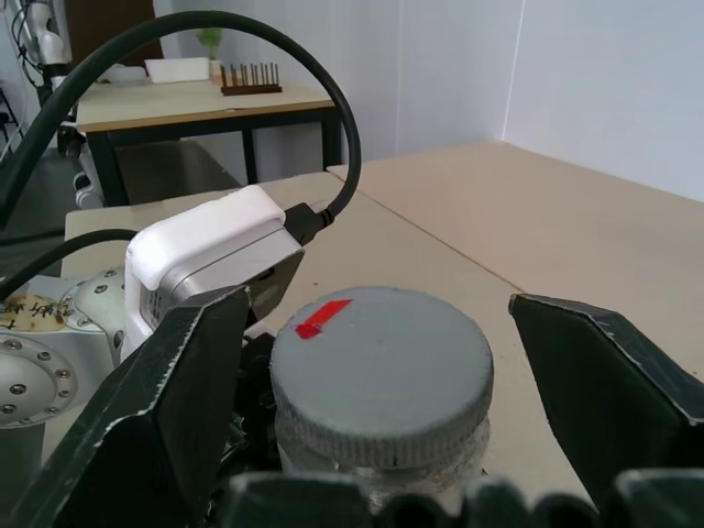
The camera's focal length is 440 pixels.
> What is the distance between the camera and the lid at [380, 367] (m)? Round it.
0.09 metres
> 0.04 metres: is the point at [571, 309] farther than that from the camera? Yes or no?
Yes
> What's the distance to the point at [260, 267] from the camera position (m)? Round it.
0.12 metres
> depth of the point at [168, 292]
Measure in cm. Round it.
12 centimetres
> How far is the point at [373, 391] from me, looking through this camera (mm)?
80 millimetres
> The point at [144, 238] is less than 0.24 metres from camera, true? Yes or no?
Yes
